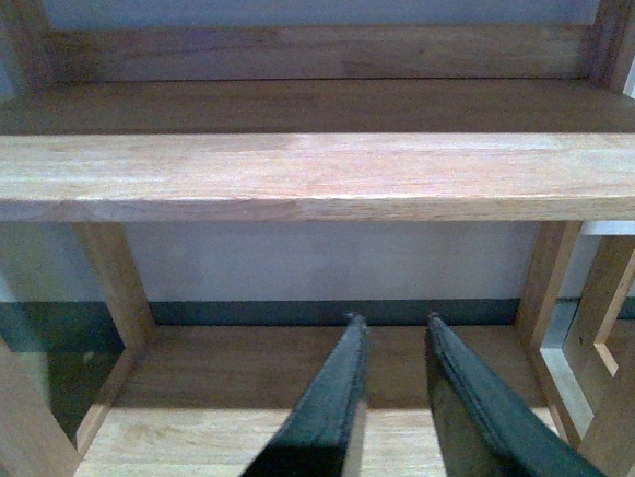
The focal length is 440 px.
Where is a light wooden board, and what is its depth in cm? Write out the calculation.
Location: (486, 50)
Endpoints: (56, 54), (587, 51)
Size in pixels = √((587 - 56)² + (54 - 51)²) = 531 px
Real size ≈ 62.5 cm
Distance = focal length × real size / size in pixels = 440 × 62.5 / 531 = 51.8 cm
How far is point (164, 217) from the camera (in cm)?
27.9
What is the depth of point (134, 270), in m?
0.710
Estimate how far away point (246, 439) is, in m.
0.607
